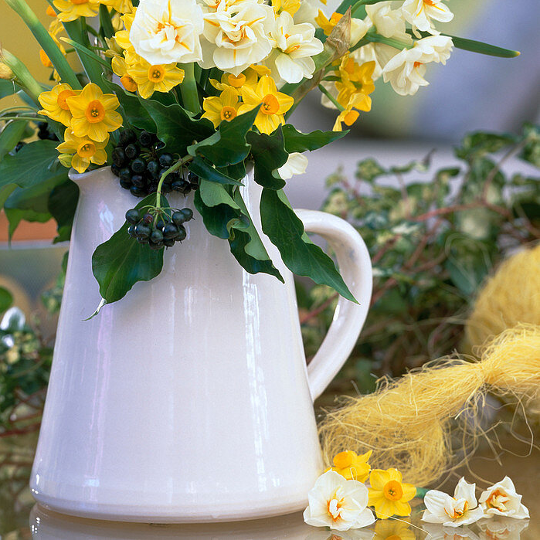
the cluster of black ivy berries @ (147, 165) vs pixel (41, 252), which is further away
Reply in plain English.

Pixel (41, 252), by depth.

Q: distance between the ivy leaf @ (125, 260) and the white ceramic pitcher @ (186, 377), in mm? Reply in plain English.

roughly 72 millimeters

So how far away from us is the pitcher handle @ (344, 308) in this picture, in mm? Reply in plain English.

The camera is 887 millimeters from the pitcher handle @ (344, 308).

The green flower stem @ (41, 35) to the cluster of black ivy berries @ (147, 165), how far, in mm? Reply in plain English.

Close to 100 millimeters.

